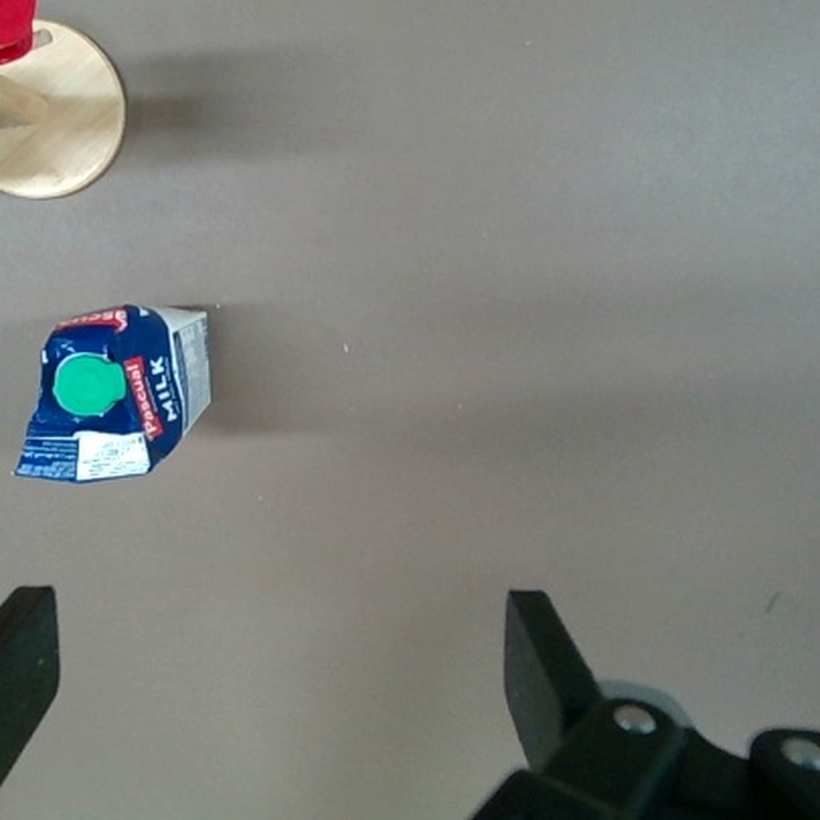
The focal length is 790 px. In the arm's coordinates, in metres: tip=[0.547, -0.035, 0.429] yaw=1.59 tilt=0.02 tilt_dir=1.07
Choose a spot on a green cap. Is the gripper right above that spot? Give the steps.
Green cap: pixel (88, 379)
Spot straight below the gripper: (309, 369)
Offset right in the image ≈ -0.110 m
Offset up in the image ≈ 0.022 m
Image right, in the arm's axes = (cos(yaw), sin(yaw)) = (cos(1.59), sin(1.59)) = (-0.019, 1.000)
Image up, in the arm's axes = (-sin(yaw), cos(yaw)) = (-1.000, -0.019)
Move = offset right * image right + offset up * image up = -0.110 * (-0.019, 1.000) + 0.022 * (-1.000, -0.019) = (-0.020, -0.110) m
Goal = tip + move = (0.547, -0.035) + (-0.020, -0.110) = (0.527, -0.145) m
Distance to move = sqrt((-0.020)^2 + (-0.110)^2) = 0.112 m
Lined up (within 0.02 m)? 0.112 >= 0.02, so no
